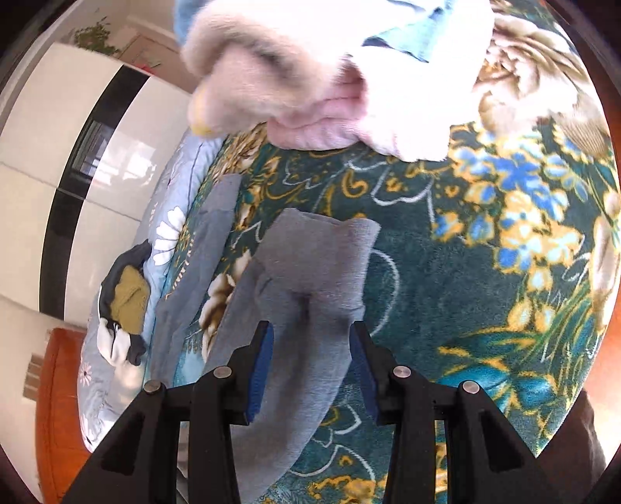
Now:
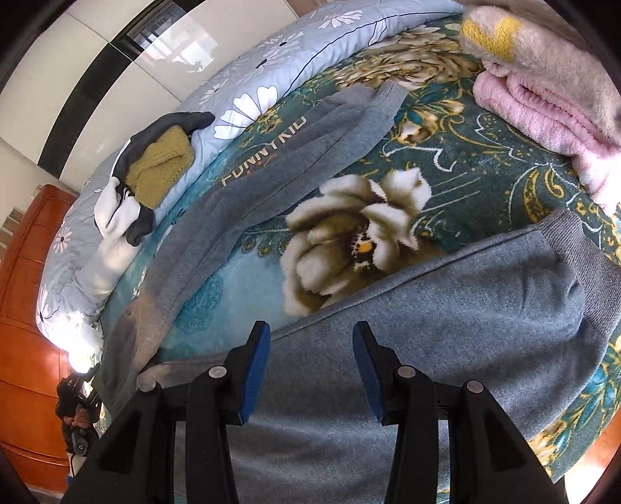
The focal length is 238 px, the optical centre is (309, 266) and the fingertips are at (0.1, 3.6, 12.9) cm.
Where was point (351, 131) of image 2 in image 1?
[206, 241]
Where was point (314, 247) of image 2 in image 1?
[211, 338]
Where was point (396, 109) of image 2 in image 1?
[234, 199]
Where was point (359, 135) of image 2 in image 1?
[211, 241]
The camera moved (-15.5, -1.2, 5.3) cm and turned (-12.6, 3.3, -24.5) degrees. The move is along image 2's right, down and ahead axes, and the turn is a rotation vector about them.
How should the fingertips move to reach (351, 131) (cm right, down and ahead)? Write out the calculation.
Same point in image 1: (206, 241)
Lens distortion: too large to triangulate
Estimated depth ≈ 21.2 cm
Right of the camera ≈ 4.3 cm
Down from the camera ≈ -13.7 cm
From the fingertips = (right, down, depth) - fingertips = (4.3, -13.7, 21.2) - (0.1, 3.6, 12.9) = (4.2, -17.3, 8.3) cm
Between the fingers? no
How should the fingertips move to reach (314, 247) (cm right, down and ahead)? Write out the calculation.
Same point in image 1: (211, 338)
Lens distortion: too large to triangulate
Estimated depth ≈ 21.3 cm
Right of the camera = (x - centre x) · depth / focal length = (314 - 309) · 21.3 / 238 = 0.4 cm
Down from the camera = (y - centre y) · depth / focal length = (247 - 266) · 21.3 / 238 = -1.7 cm
From the fingertips = (right, down, depth) - fingertips = (0.4, -1.7, 21.3) - (0.1, 3.6, 12.9) = (0.3, -5.3, 8.4) cm
Between the fingers? no
